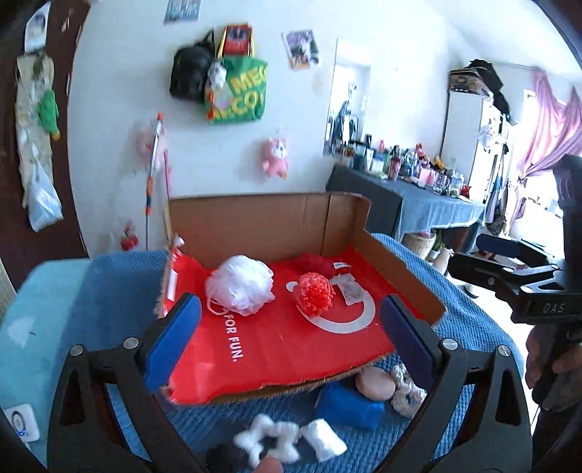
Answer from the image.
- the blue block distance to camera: 18.2 centimetres
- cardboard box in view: True
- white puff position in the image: 238,289
